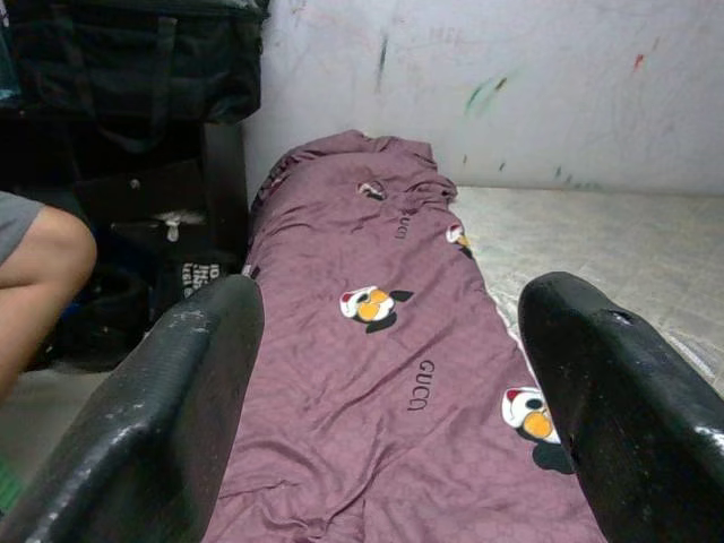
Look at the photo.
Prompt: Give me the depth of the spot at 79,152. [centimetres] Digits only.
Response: 101.6

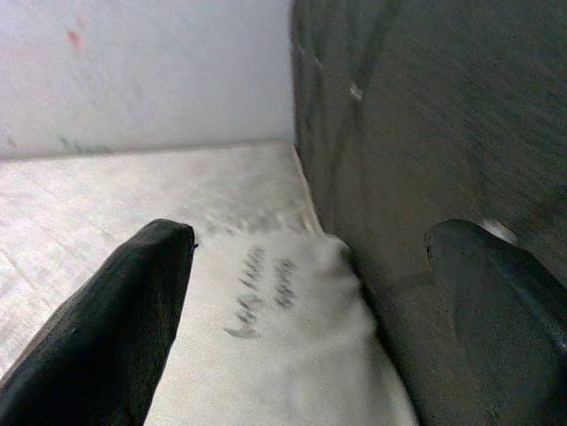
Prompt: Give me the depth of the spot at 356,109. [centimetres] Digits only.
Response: 46.3

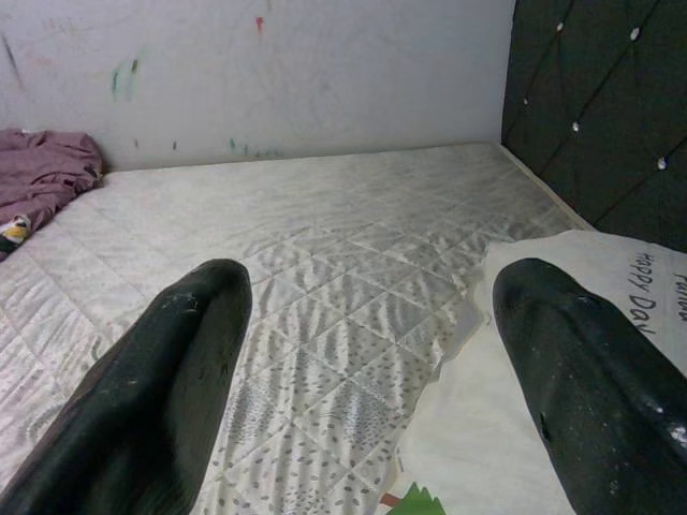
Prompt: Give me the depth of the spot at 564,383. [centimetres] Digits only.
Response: 7.2

